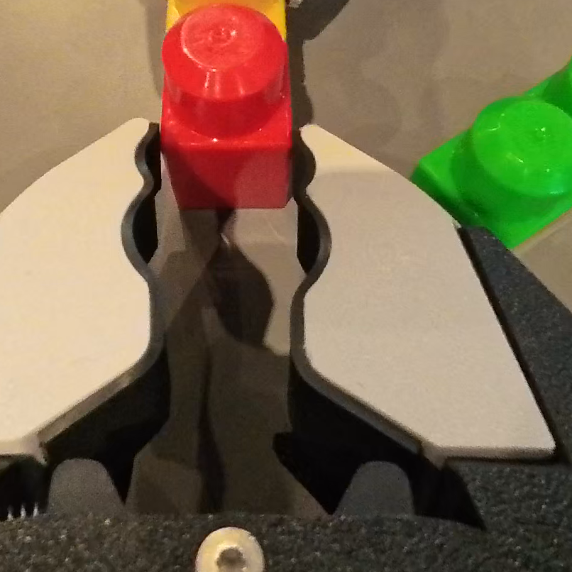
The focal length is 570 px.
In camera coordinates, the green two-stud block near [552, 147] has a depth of 13.2 centimeters.
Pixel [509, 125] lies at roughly 13.3 centimeters from the camera.
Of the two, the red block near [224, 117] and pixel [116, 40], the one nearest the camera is the red block near [224, 117].
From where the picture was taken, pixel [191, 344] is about 15.4 centimeters away.
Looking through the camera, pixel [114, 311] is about 7.8 centimeters away.
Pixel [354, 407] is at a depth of 7.1 centimeters.
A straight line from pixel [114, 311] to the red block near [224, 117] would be 5.9 centimeters long.
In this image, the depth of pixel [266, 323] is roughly 15.7 centimeters.
